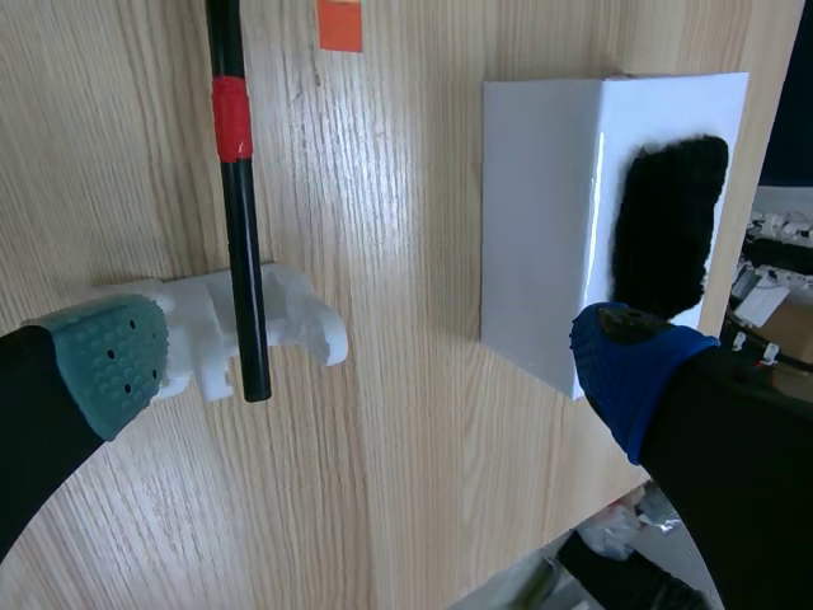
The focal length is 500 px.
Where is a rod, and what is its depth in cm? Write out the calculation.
Location: (236, 215)
Edge pixels: (223, 201), (254, 199)
Size in the image = sqrt((254 - 223)^2 + (201 - 199)^2) = 31 px
Actual size ≈ 1.1 cm
Distance = focal length * actual size / size in the image = 500 * 1.1 / 31 = 17.7 cm
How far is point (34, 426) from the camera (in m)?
0.08
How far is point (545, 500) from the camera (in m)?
0.42
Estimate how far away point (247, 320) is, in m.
0.20
